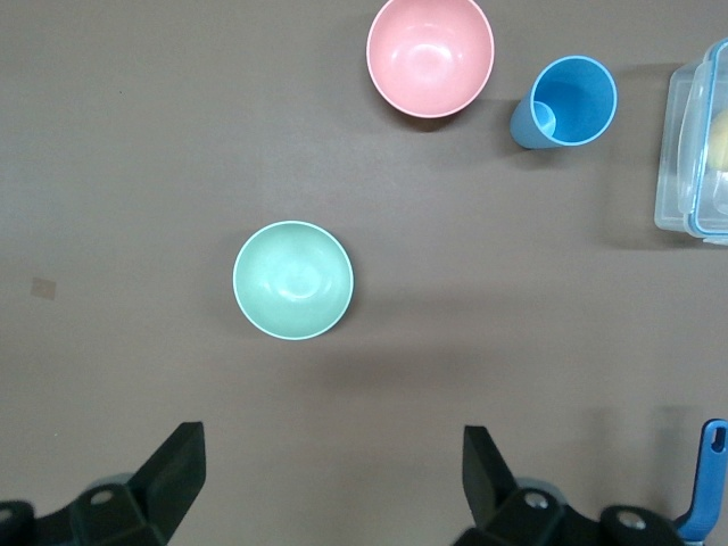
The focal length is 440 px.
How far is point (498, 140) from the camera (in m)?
0.525
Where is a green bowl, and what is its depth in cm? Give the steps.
Pixel: (291, 272)
Opposite edges: (233, 280), (353, 280)
Span in pixels = 353 − 233 = 120 px
Physical span ≈ 13.7 cm
Distance = focal length × physical span / span in pixels = 440 × 13.7 / 120 = 50.2 cm
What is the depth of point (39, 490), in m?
0.579
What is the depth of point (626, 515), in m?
0.096
